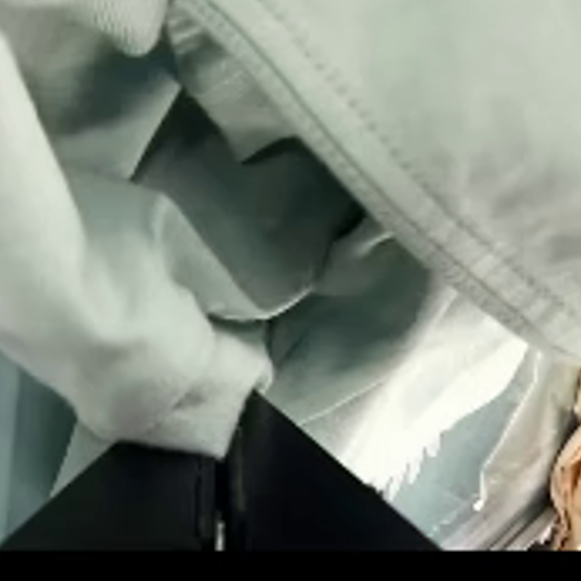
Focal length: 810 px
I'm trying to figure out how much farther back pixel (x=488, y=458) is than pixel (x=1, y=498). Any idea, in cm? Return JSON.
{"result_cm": 31.6}
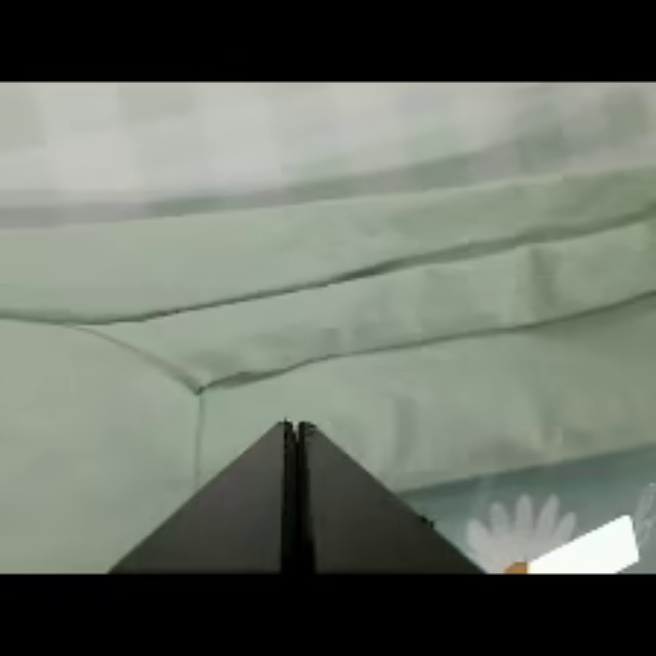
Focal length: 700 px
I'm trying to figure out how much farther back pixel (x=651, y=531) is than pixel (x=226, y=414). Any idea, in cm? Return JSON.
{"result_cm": 11.4}
